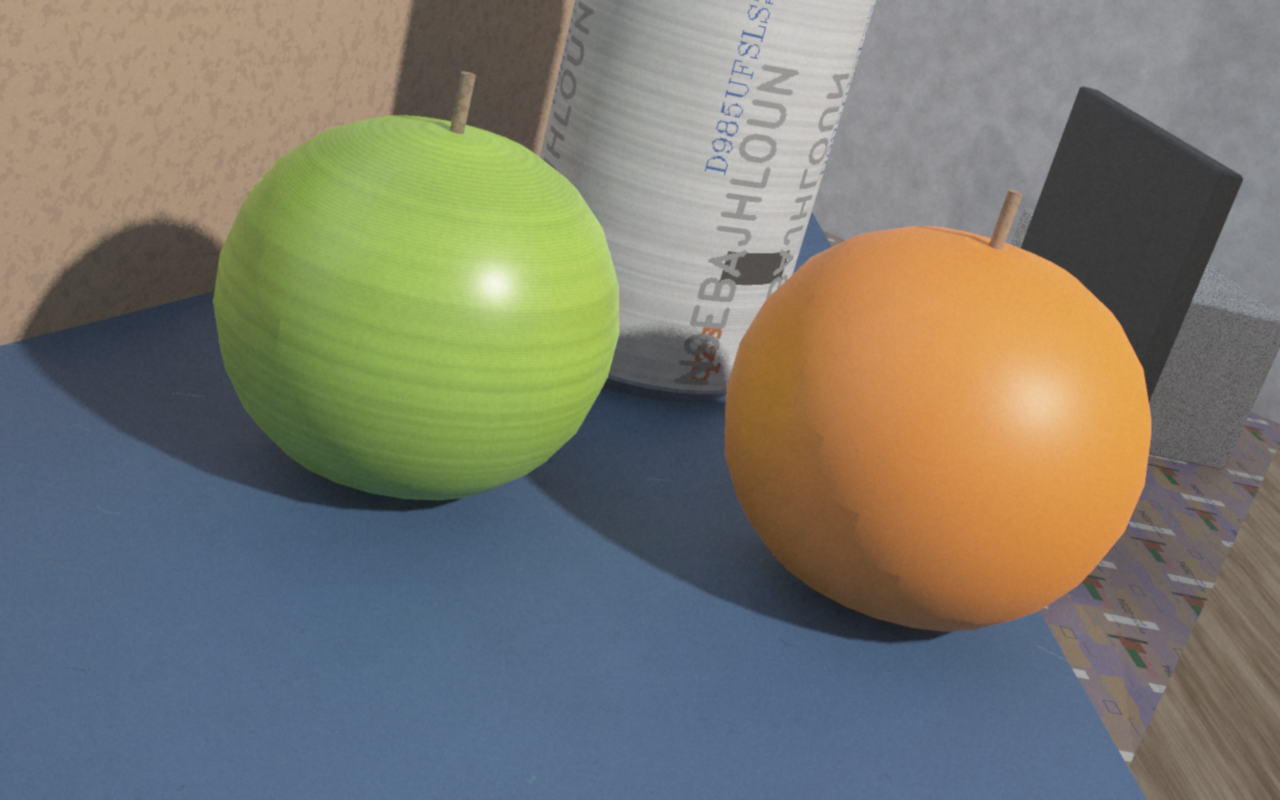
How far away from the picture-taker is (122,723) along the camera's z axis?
188 millimetres

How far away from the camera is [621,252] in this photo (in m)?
0.317

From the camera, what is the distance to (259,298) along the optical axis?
0.755 ft

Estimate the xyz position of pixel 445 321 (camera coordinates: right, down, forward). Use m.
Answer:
(-0.030, -0.012, 0.224)

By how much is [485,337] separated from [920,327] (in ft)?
0.228

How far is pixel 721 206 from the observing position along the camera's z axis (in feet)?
1.025

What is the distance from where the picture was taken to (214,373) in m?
0.289

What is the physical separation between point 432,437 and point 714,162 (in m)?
0.107

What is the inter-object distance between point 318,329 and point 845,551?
0.093m

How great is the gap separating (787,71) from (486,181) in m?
0.096

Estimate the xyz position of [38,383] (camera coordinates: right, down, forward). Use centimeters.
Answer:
(-11.2, -0.3, 26.7)

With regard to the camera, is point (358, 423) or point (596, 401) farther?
point (596, 401)

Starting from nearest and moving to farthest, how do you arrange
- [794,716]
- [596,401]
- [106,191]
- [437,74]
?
1. [794,716]
2. [106,191]
3. [596,401]
4. [437,74]

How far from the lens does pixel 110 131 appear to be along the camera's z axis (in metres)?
0.281

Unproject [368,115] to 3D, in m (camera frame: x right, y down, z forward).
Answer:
(-0.067, -0.070, 0.354)

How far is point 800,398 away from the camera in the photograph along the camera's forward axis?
23.6 cm

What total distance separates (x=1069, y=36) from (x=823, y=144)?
364.7 centimetres

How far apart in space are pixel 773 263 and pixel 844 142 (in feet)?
12.781

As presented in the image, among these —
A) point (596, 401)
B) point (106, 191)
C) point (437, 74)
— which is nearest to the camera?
point (106, 191)

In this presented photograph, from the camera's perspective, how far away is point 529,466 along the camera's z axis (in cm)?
25.1

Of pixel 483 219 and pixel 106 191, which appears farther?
pixel 106 191

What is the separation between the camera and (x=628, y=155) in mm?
310
